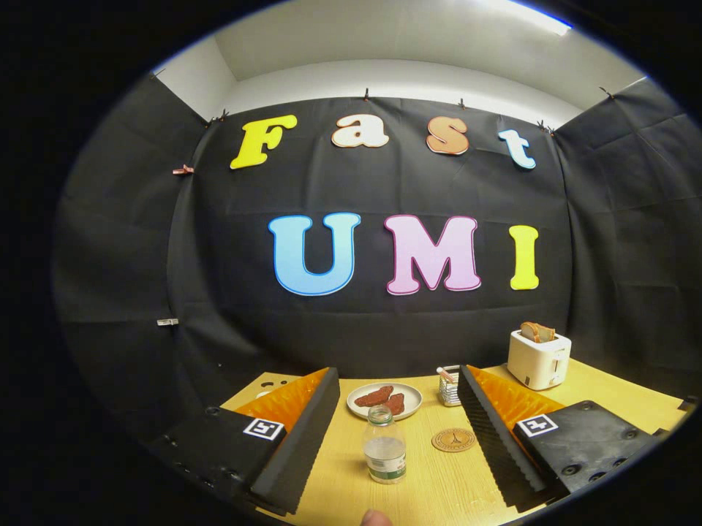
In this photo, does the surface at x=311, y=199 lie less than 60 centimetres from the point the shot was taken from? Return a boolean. false
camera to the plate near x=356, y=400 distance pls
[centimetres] 55 centimetres
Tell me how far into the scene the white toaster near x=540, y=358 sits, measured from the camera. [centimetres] 42 centimetres
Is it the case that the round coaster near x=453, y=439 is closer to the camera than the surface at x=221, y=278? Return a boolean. true
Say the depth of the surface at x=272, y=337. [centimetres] 77 centimetres
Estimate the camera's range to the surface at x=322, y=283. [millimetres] 774 millimetres
